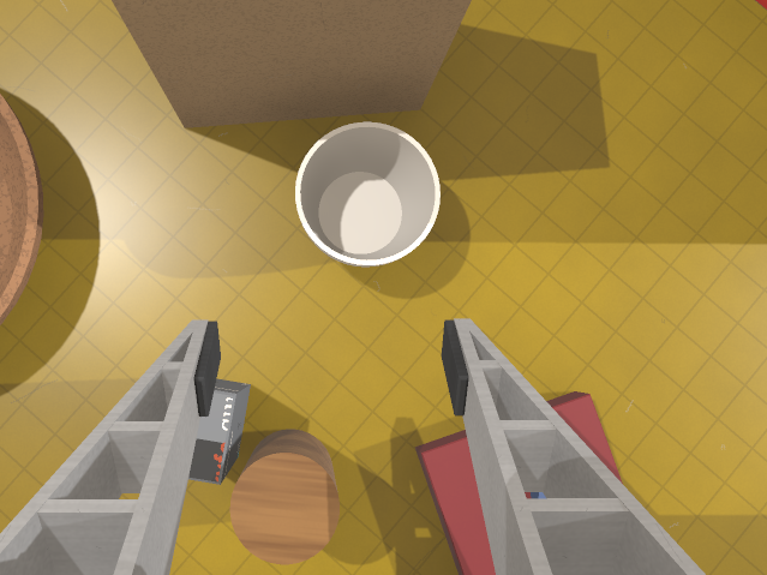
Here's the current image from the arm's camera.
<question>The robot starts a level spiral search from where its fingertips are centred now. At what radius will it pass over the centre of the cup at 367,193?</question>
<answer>53 mm</answer>
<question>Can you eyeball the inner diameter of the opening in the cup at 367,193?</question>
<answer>46 mm</answer>
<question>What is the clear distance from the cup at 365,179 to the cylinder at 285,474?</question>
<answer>63 mm</answer>
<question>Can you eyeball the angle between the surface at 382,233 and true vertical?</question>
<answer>90°</answer>
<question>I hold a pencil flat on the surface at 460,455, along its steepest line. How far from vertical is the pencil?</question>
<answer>90°</answer>
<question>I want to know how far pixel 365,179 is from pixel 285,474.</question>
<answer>122 mm</answer>
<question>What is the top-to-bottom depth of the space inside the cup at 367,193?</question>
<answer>36 mm</answer>
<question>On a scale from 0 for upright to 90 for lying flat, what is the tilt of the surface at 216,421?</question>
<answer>90°</answer>
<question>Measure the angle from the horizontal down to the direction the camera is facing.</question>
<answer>82°</answer>
